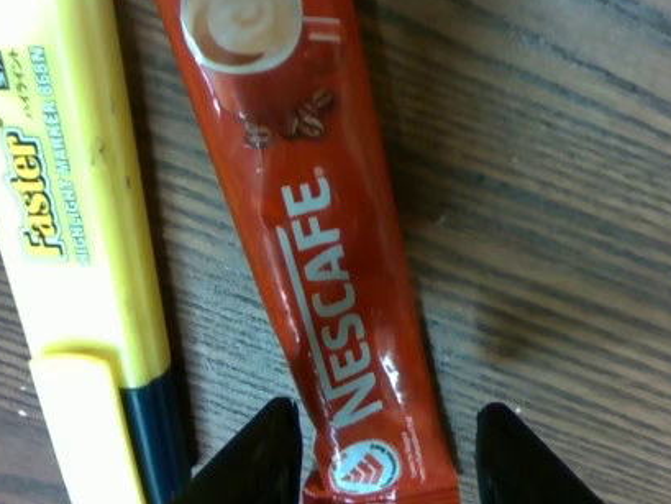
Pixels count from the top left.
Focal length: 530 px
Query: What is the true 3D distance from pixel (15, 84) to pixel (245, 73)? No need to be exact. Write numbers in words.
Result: Thirty-six millimetres.
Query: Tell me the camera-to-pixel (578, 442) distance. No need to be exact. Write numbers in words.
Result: One hundred ten millimetres.
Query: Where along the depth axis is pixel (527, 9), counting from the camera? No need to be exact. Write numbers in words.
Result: Eighty millimetres.
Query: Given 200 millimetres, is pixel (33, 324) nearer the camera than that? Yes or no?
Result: Yes.
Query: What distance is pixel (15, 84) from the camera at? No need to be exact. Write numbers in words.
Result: Eighty-five millimetres.
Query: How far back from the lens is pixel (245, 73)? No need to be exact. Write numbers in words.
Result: Eighty millimetres.
